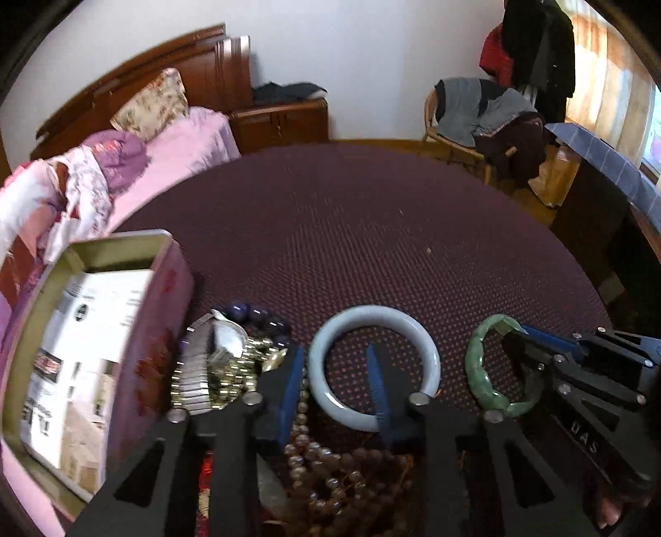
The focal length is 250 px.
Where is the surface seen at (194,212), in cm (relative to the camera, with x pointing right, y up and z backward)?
(-14.8, 7.8, -23.7)

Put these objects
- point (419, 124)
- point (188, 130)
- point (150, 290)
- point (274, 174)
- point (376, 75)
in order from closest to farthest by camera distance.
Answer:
point (150, 290) → point (274, 174) → point (188, 130) → point (376, 75) → point (419, 124)

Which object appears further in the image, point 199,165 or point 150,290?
point 199,165

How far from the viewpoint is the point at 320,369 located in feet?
0.412

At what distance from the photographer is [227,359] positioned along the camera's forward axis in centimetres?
12.3

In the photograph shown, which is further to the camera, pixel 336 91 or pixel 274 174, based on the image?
pixel 336 91

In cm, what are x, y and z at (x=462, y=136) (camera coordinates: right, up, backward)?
(63.6, 72.5, -97.2)

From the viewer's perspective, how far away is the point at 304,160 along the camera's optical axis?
0.296 m

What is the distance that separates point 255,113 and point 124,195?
2.759 feet

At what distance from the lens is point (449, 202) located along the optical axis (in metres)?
0.244

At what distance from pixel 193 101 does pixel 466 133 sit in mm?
1496

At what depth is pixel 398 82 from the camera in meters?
1.359

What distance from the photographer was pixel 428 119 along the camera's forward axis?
1011 millimetres

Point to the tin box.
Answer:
(136,331)

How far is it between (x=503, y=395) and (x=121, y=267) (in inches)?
12.05

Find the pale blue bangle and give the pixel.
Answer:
(374,318)

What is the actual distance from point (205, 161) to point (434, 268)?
3.056 feet

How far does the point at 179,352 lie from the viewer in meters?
0.146

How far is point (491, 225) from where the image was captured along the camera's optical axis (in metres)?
0.223
